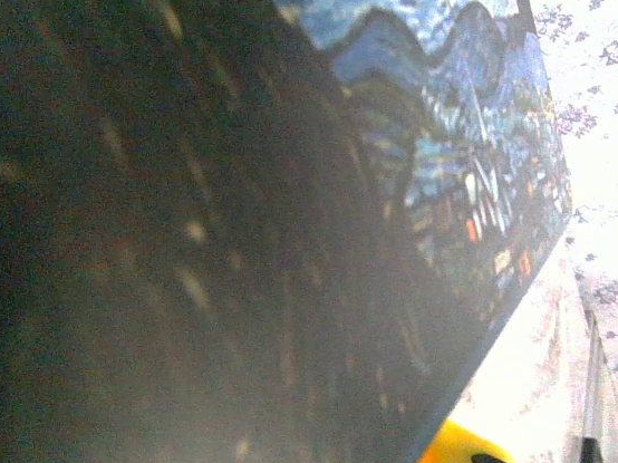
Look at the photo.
(1) From this vantage point, how far off is the spot at pixel (604, 297) (m)?
Solution: 0.568 m.
(2) From this vantage point, how far off is the spot at pixel (518, 402) (m)?
Solution: 0.281 m.
(3) From this vantage point, how far off is the spot at pixel (580, 74) (m)?
Solution: 0.498 m.
(4) From this vantage point, how far off is the spot at pixel (557, 116) (m)?
Solution: 0.525 m.
(5) From this vantage point, how far off is the spot at pixel (596, 285) (m)?
Solution: 0.567 m.
(6) From this vantage point, how far off is the spot at pixel (581, 13) (m)?
Solution: 0.479 m.
(7) If you stretched a string from the spot at pixel (518, 402) straight to the spot at pixel (581, 13), how long would it be (m)?
Solution: 0.435 m.
